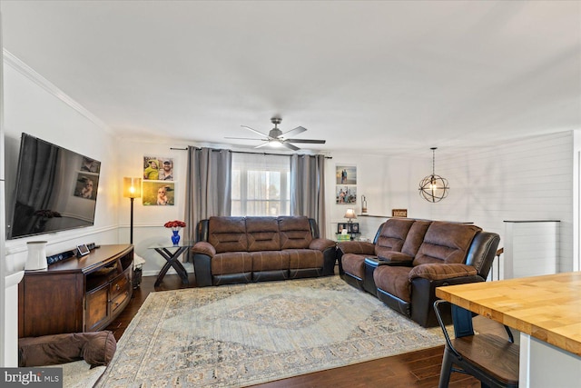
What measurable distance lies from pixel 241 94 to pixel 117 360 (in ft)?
8.72

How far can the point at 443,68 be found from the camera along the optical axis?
2.28 metres

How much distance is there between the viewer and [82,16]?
5.47 feet

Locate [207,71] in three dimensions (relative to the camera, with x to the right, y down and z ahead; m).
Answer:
(-0.72, -1.06, 2.34)

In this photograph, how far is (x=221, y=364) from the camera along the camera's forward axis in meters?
2.18

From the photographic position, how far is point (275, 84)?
262 centimetres

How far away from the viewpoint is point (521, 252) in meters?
4.16

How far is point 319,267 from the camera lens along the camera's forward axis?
4.61 meters

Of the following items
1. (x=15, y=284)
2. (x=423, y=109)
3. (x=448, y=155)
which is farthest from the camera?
(x=448, y=155)

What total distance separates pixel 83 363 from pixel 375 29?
3.29m

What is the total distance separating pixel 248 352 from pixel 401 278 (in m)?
1.82

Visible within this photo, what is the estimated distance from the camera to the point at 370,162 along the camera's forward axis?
21.7 feet

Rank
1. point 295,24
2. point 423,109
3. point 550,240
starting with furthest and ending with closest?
point 550,240 → point 423,109 → point 295,24

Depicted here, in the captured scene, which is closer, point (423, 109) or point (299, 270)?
point (423, 109)

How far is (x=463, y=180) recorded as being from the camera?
6.18 m

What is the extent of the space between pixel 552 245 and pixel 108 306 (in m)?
6.32

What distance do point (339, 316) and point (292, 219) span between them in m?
2.46

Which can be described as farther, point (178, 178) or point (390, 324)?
point (178, 178)

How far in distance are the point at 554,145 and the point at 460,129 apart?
1.80 metres

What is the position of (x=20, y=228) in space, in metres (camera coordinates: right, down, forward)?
(-2.19, 0.28, 2.18)

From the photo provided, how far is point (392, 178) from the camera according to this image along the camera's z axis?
6859 mm

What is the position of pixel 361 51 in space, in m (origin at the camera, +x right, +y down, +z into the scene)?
(0.53, -1.07, 2.02)

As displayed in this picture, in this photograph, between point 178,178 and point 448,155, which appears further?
point 448,155
